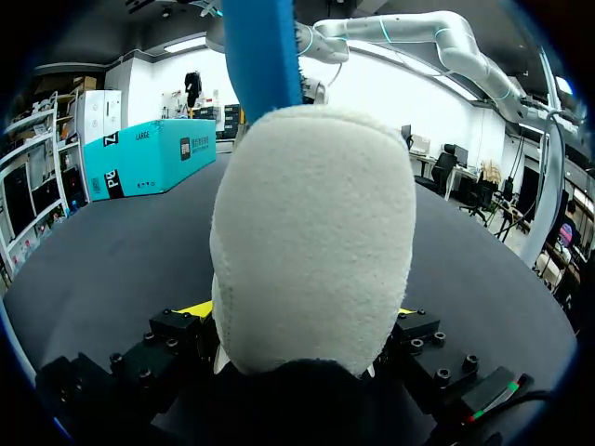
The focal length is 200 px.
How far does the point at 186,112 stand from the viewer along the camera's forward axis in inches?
96.27

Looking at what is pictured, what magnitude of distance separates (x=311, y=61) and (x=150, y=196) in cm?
325.4

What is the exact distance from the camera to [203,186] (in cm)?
37.6

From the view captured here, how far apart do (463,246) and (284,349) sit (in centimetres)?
30.6

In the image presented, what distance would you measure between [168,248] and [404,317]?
0.219m

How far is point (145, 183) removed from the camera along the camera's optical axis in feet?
1.044

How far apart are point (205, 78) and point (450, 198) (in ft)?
17.203

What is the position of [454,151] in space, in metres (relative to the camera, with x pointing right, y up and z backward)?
(2.433, 1.166, -2.107)

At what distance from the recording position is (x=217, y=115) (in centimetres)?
235.3

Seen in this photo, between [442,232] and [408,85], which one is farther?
[408,85]

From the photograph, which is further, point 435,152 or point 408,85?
point 435,152

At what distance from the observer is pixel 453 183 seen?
320.7 centimetres

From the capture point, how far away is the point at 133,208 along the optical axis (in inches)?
10.72

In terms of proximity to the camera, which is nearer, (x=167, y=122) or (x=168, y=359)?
(x=168, y=359)

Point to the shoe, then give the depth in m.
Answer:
(317, 231), 0.046 m

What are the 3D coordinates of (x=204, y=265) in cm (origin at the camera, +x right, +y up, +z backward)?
(-8.5, -3.5, -16.7)

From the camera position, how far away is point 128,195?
12.70 inches

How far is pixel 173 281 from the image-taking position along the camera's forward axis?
0.144m
